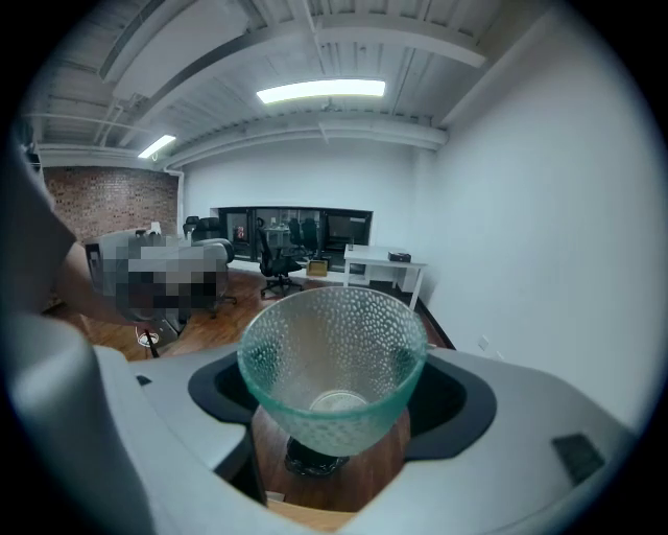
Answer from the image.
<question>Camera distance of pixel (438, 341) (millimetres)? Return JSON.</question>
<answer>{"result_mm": 1290}</answer>
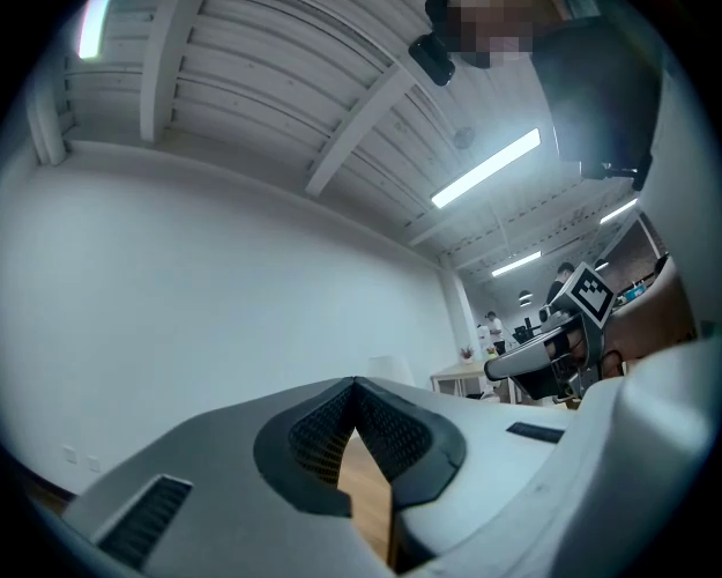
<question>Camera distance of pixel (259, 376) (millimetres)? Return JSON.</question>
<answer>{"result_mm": 806}</answer>
